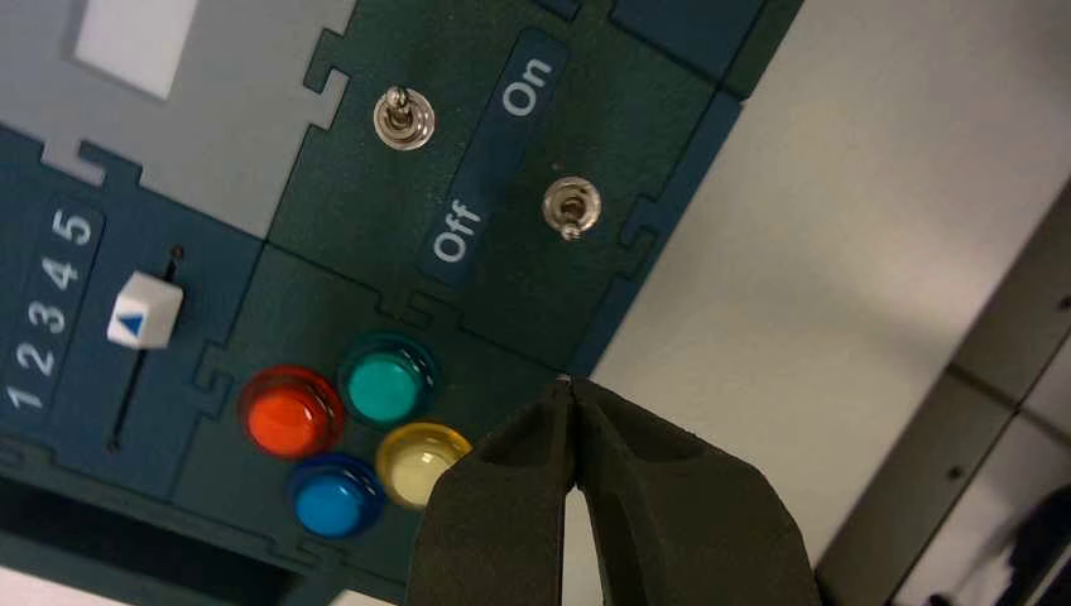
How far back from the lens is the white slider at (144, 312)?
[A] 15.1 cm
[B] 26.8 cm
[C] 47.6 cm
[A]
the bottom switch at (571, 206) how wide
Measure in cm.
1.8 cm.
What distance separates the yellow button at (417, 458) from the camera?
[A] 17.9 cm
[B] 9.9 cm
[A]
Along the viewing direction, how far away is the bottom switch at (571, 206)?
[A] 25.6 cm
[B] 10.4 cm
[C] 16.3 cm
[C]
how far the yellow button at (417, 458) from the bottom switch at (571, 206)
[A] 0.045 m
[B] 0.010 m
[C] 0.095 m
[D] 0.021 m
[C]
